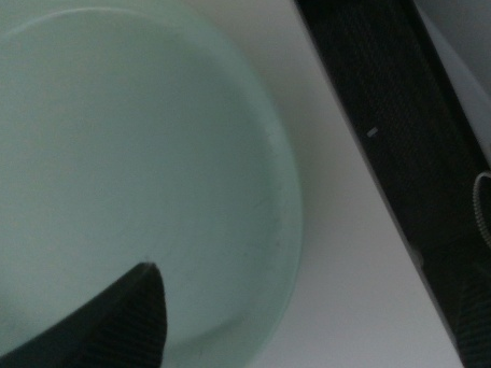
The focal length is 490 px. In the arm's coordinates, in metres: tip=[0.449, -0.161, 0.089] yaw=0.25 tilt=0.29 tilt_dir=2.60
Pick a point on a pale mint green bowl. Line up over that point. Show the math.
Pale mint green bowl: pixel (117, 167)
Where the gripper would land: (345, 214)
Error right in the picture ≈ -0.104 m
Error up in the picture ≈ 0.018 m
Picture right, in the arm's axes = (cos(yaw), sin(yaw)) = (cos(0.25), sin(0.25)) = (0.969, 0.247)
Picture up, in the arm's axes = (-sin(yaw), cos(yaw)) = (-0.247, 0.969)
Move = error right · picture right + error up · picture up = -0.104 · (0.969, 0.247) + 0.018 · (-0.247, 0.969) = (-0.105, -0.008) m
Target = tip + move = (0.449, -0.161) + (-0.105, -0.008) = (0.344, -0.169) m
Distance to move = √((-0.105)² + (-0.008)²) = 0.105 m
Lined up before the move (within 0.02 m)? 0.105 ≥ 0.02, so no
